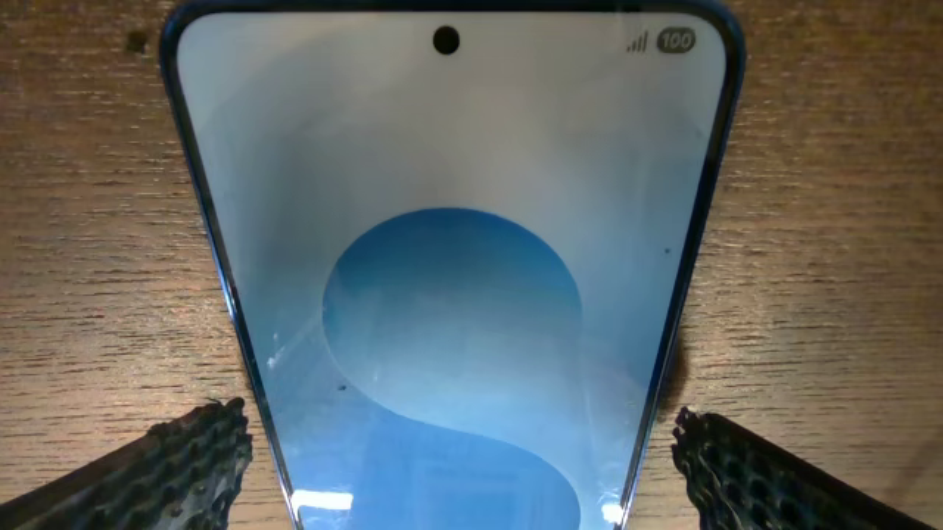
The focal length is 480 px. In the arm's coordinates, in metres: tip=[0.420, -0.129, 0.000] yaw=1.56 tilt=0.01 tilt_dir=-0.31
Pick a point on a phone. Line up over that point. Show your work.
Phone: pixel (453, 152)
Where the gripper would land: (467, 434)
Gap right in the image ≈ -0.002 m
Gap up in the image ≈ 0.056 m
Image right, in the arm's axes = (cos(yaw), sin(yaw)) = (cos(1.56), sin(1.56)) = (0.011, 1.000)
Image up, in the arm's axes = (-sin(yaw), cos(yaw)) = (-1.000, 0.011)
Move = gap right × image right + gap up × image up = -0.002 × (0.011, 1.000) + 0.056 × (-1.000, 0.011) = (-0.056, -0.001) m
New position = tip + move = (0.420, -0.129) + (-0.056, -0.001) = (0.364, -0.130) m
Distance to move = √((-0.056)² + (-0.001)²) = 0.056 m
Lined up to begin with (within 0.02 m)? 0.056 ≥ 0.02, so no
